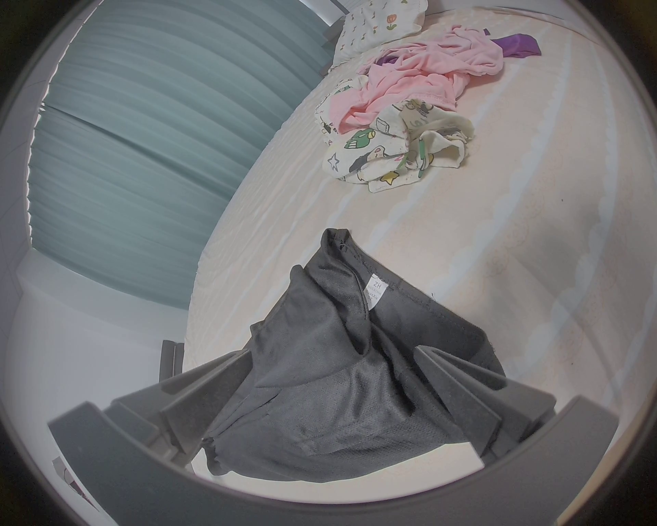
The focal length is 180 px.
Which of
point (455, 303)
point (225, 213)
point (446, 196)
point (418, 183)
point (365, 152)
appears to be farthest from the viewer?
point (225, 213)

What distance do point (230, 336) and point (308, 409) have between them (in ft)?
0.903

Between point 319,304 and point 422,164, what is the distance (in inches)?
6.63

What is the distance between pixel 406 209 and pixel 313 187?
187 millimetres

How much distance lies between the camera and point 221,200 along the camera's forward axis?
1.341 metres

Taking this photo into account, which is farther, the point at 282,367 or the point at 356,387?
the point at 282,367

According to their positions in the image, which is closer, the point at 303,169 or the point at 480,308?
the point at 480,308

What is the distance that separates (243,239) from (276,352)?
0.380 metres

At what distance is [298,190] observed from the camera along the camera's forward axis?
0.337 metres

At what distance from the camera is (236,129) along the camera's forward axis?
103.3 centimetres

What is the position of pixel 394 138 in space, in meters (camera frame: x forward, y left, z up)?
(0.162, -0.072, 0.135)

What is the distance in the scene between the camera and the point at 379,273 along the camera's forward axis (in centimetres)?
15.6

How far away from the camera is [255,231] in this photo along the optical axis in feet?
1.409

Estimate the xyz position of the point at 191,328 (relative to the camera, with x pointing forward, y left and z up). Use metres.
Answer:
(0.722, 0.682, -0.326)

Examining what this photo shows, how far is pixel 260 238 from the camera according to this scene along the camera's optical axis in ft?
1.258

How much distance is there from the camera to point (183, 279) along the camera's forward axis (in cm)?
172.1

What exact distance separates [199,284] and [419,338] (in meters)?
1.107

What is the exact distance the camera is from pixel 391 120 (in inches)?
5.39

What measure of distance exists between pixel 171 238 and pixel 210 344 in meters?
1.579

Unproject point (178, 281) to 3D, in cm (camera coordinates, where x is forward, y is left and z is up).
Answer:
(170.3, 177.2, -21.7)

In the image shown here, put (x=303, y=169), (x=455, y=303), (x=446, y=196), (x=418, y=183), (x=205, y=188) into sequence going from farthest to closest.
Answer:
1. (x=205, y=188)
2. (x=303, y=169)
3. (x=418, y=183)
4. (x=446, y=196)
5. (x=455, y=303)

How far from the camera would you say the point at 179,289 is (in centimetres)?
178.1
